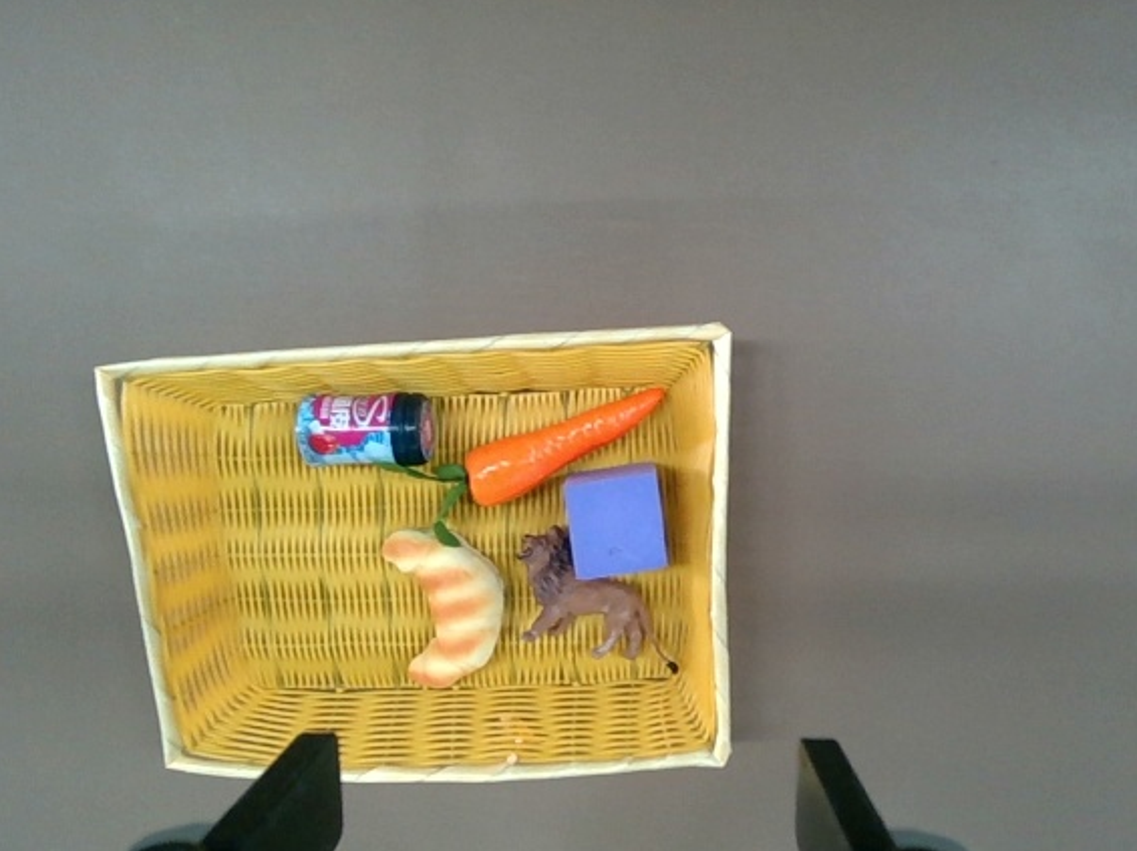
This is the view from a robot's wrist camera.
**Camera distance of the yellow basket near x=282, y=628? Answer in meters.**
0.572 meters or so.

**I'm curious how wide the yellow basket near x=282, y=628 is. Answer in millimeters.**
About 385 millimeters across.

